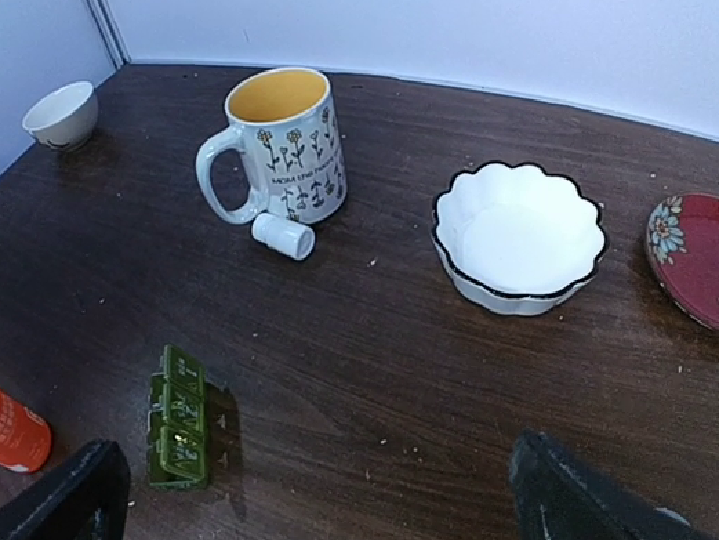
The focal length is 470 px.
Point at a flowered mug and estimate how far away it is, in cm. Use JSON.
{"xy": [282, 127], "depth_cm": 34.4}
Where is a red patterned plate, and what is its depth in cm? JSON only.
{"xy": [696, 234], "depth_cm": 32.9}
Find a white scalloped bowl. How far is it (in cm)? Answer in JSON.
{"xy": [520, 240], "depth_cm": 36.2}
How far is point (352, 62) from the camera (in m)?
0.629
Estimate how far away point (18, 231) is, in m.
0.506
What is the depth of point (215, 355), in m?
0.350
